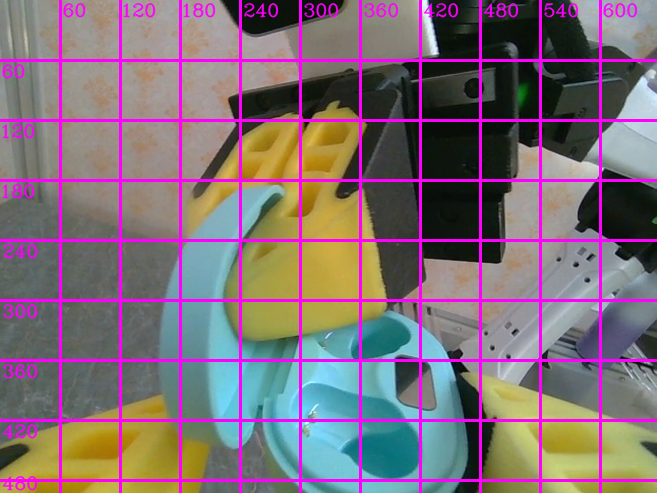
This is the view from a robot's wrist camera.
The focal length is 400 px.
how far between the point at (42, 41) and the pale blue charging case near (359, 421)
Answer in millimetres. 822
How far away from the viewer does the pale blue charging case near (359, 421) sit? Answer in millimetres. 80
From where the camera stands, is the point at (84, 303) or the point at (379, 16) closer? point at (379, 16)
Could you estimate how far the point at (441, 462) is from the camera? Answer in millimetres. 69
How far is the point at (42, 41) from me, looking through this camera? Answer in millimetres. 650
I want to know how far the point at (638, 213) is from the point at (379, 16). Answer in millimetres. 369
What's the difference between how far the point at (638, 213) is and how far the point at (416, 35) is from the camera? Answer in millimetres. 241
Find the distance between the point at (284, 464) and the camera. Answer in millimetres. 66
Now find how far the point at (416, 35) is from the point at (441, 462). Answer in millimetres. 122
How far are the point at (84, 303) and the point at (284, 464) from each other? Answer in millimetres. 601
